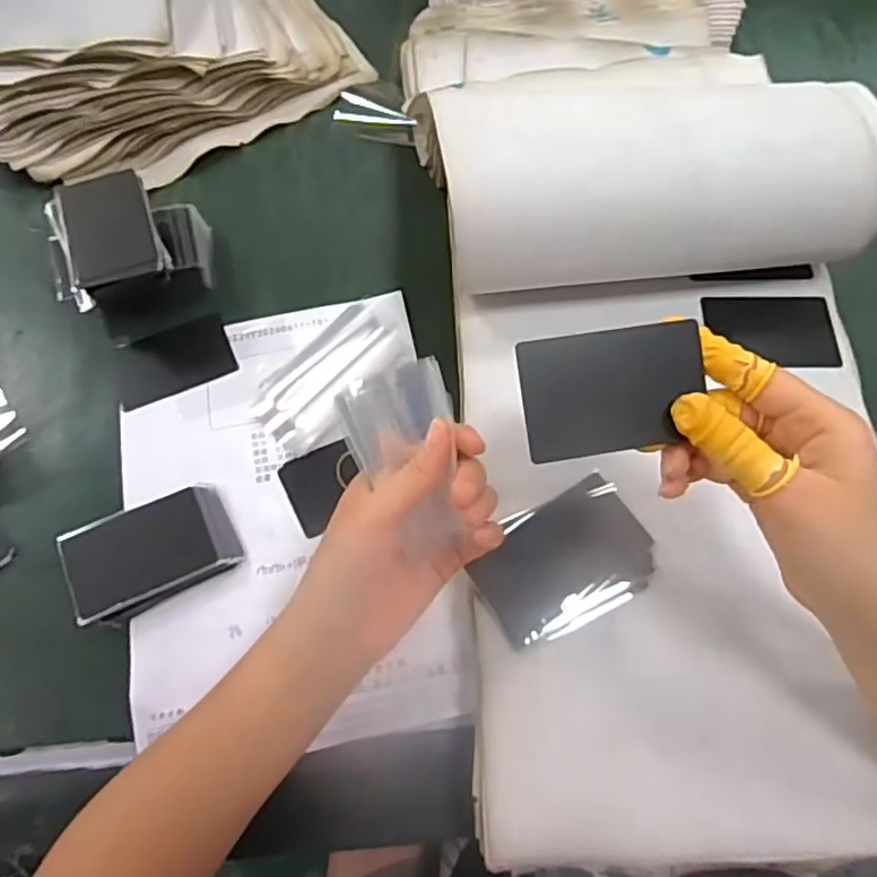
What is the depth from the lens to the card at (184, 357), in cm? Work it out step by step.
Opposite edges: (116, 382), (229, 340)
Real size across the view ~ 8.6 cm
Apparent size = sqrt((229 - 116)**2 + (382 - 340)**2) = 121 px
Focal length ~ 680 px
Depth = focal length * real size / apparent size = 680 * 8.6 / 121 = 48.3 cm
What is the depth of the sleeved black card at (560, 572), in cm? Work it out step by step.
Opposite edges: (485, 605), (638, 520)
Real size across the view ~ 10.1 cm
Apparent size = sqrt((638 - 485)**2 + (605 - 520)**2) = 175 px
Depth = focal length * real size / apparent size = 680 * 10.1 / 175 = 39.2 cm
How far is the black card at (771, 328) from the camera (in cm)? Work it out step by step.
Opposite edges: (704, 324), (832, 324)
Real size across the view ~ 8.5 cm
Apparent size = 832 - 704 = 128 px
Depth = focal length * real size / apparent size = 680 * 8.5 / 128 = 45.2 cm
